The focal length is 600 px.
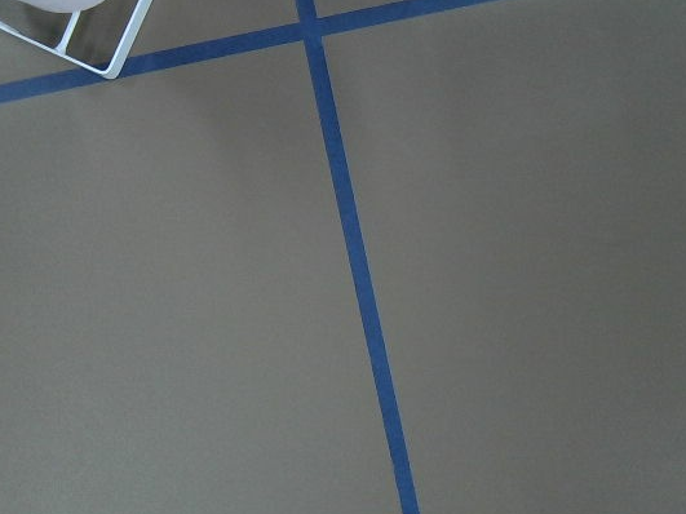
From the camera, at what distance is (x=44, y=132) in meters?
0.323

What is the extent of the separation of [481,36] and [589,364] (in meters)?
0.198

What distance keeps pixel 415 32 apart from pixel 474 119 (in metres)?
0.058

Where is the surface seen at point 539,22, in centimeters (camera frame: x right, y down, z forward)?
(10.9, -13.1, 33.7)

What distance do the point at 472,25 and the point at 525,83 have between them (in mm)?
44

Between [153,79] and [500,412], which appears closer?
[153,79]

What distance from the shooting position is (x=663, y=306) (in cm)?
35.7

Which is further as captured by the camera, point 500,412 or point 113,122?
point 500,412

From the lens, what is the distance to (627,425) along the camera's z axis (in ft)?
1.189

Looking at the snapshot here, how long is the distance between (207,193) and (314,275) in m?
0.076

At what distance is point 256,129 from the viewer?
0.331 m

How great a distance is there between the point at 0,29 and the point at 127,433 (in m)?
0.230

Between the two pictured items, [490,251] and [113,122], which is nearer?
[113,122]

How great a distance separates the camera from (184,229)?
333mm

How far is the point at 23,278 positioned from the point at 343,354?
0.184 metres

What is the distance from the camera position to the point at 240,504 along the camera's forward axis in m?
0.350

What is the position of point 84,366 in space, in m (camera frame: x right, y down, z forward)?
(-0.146, 0.062, 0.336)

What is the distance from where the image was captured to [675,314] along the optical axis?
0.358 m

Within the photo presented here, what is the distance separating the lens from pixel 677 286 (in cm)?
35.7

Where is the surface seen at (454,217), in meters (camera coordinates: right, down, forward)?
(0.063, -0.022, 0.343)

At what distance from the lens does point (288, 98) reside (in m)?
0.331
